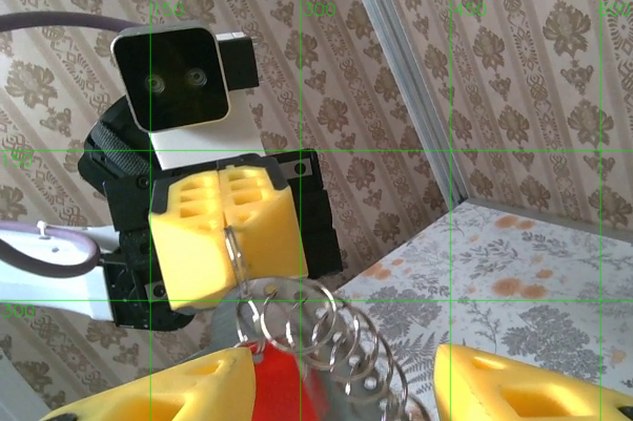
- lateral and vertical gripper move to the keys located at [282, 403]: Left: 1.7 cm, then down: 2.5 cm.
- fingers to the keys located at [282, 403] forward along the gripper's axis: 1.0 cm.
